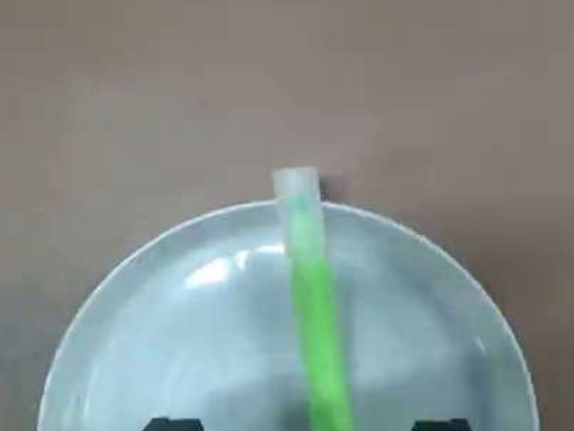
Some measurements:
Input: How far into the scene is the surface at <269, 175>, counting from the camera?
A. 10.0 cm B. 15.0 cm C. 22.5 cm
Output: C.
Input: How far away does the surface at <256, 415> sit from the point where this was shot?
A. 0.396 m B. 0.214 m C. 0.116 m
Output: B.
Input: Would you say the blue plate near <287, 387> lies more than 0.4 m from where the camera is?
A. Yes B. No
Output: B.
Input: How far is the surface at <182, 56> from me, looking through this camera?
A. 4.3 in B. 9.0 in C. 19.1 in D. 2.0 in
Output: B.
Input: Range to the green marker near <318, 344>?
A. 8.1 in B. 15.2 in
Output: A.
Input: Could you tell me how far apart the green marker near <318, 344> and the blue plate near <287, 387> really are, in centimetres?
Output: 2.4 cm
